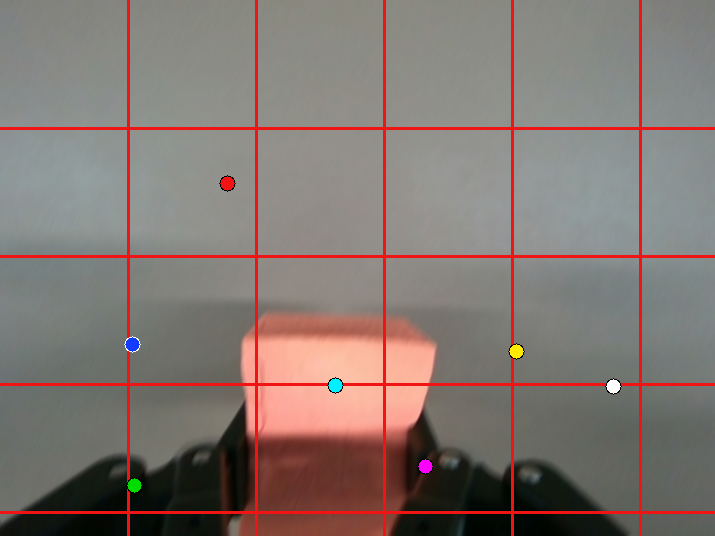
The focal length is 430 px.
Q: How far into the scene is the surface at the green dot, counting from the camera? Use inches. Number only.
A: 4.3
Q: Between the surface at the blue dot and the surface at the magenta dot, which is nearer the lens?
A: surface at the magenta dot
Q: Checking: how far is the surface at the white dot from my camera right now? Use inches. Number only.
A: 11.8
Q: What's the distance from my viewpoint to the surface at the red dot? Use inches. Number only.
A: 10.7
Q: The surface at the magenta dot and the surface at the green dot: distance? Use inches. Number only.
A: 2.9
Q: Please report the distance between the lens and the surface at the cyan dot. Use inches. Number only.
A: 5.2
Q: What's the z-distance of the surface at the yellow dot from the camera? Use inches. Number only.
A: 11.5
